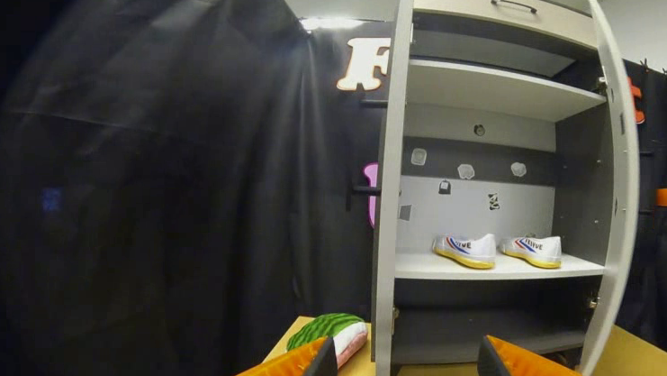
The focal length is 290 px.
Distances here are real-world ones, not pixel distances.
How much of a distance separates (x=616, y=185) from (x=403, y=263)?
1.625 feet

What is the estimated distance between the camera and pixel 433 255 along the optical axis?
0.611m

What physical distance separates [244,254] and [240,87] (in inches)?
22.08

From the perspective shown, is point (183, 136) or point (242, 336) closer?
point (183, 136)

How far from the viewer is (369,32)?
102.9 centimetres

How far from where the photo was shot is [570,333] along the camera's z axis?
1.415 ft

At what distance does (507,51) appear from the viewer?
1.913 feet

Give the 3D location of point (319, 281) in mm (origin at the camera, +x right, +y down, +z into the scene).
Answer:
(-70, 408, 1071)

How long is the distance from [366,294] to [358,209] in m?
0.374

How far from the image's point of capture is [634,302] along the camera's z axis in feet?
2.206

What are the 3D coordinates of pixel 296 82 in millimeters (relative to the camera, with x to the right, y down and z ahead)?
(-156, -439, 1004)

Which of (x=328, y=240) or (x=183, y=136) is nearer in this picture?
(x=183, y=136)

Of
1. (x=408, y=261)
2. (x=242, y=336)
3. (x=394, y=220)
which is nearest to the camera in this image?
(x=394, y=220)

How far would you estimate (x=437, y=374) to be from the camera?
523 millimetres

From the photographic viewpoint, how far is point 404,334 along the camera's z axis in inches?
23.36

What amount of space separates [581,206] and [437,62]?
0.523m

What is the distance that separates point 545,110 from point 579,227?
36.7 centimetres

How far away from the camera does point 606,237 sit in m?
0.391

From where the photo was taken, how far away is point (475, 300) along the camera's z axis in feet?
2.383

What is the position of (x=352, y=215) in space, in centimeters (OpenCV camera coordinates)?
(6.7, 11.4, 103.1)

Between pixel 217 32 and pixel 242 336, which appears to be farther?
pixel 242 336

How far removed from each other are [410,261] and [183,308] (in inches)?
21.75

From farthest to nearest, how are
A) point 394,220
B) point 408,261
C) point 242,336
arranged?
point 242,336 > point 408,261 > point 394,220
